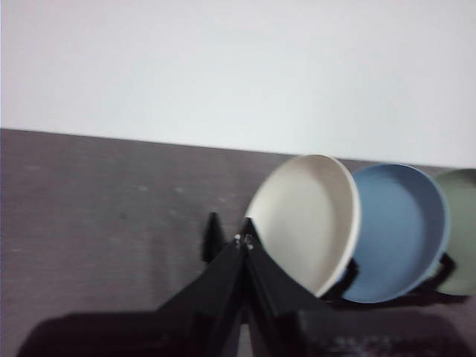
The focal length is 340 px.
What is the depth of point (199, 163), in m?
0.73
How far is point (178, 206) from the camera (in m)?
0.58
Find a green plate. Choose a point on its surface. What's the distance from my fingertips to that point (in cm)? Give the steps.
Where the fingertips would meet: pixel (243, 247), depth: about 13.3 cm
Green plate: pixel (457, 182), depth: about 55.8 cm
Ahead = object depth - fingertip depth = 55.8 - 13.3 = 42.5 cm
Right of the fingertips: about 35.1 cm
Down from the fingertips: about -2.1 cm
Straight-line distance = sqrt(ahead^2 + right^2 + down^2) = sqrt(42.5^2 + 35.1^2 + (-2.1)^2) = 55.2 cm
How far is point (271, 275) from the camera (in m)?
0.10
